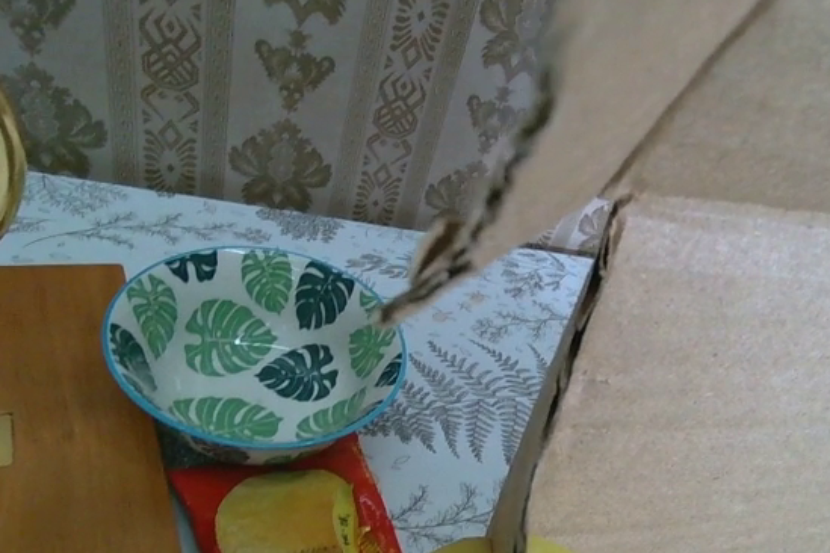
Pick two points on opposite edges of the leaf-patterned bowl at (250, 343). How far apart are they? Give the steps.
Physical size ≈ 12.0 cm
Edge pixels: (116, 295), (388, 404)
Size in the image = √((388 - 116)² + (404 - 295)²) = 293 px
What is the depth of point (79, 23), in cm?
33.1
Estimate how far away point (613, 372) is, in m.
0.080
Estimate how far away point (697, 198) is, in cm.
6.8
